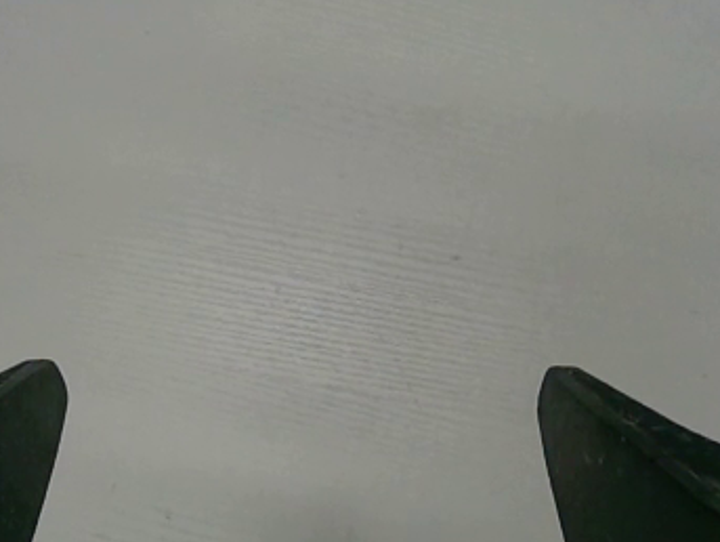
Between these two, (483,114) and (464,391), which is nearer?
(464,391)

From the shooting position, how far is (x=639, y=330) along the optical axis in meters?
0.341

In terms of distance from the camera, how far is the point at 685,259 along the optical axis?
1.140ft

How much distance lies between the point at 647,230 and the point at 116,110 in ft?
0.760

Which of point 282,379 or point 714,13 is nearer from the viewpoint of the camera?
point 282,379

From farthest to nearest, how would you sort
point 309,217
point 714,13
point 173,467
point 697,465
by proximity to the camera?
point 714,13, point 309,217, point 173,467, point 697,465

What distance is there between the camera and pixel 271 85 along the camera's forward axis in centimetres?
35.5

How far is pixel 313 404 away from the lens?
13.00 inches

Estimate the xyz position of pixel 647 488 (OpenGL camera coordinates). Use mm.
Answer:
(35, -27, -102)

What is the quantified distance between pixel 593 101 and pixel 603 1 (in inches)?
1.89

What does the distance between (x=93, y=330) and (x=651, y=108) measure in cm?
25.5

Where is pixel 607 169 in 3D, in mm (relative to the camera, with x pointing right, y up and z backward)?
(105, 43, -354)

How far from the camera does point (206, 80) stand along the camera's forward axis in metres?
0.354

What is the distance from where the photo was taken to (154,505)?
1.050 feet

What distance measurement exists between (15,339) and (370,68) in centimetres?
18.8

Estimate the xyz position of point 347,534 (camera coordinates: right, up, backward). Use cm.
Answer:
(-0.5, -10.4, -32.1)

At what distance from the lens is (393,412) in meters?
0.331

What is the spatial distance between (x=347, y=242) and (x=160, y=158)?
87 millimetres

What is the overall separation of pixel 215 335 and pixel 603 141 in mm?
184

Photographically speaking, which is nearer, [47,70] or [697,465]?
[697,465]

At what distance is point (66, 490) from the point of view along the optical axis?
0.320 metres

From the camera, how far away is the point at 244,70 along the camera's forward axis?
356 mm

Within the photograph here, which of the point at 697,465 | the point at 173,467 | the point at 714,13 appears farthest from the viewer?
the point at 714,13
